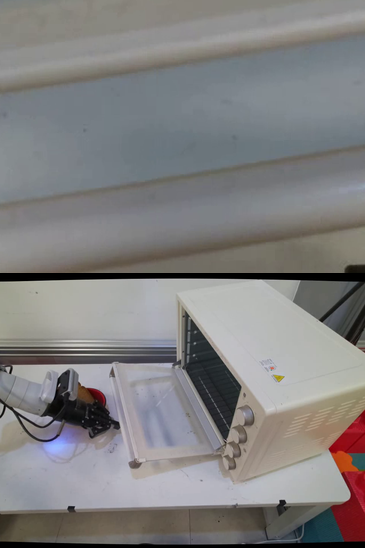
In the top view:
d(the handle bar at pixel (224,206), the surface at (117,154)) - 5 in
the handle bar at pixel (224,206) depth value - 7 in
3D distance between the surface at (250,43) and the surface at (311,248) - 5 in
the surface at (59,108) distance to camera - 12 in
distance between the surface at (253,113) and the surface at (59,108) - 3 in
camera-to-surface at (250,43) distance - 6 in
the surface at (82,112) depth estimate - 12 in
